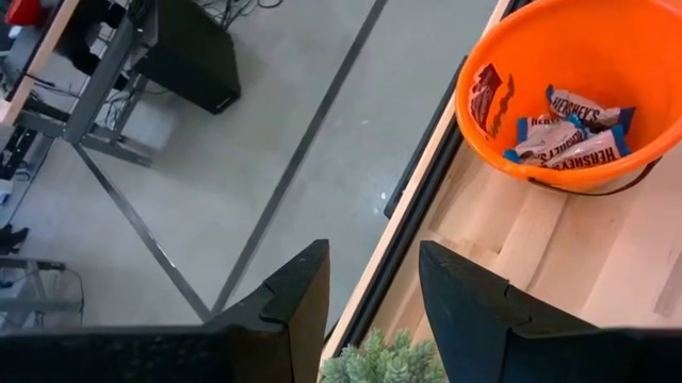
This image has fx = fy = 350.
3D distance between pixel x=595, y=77 and pixel x=139, y=259 (metres): 2.61
pixel x=255, y=211 observed depth (metres): 1.82
d(pixel x=103, y=84, pixel x=189, y=29) (metres): 0.66
pixel x=595, y=77 depth (from camera) (metres): 0.33
depth at pixel x=139, y=259 (metres): 2.30
proximity winner pixel x=189, y=29 vs pixel x=62, y=226: pixel x=189, y=29
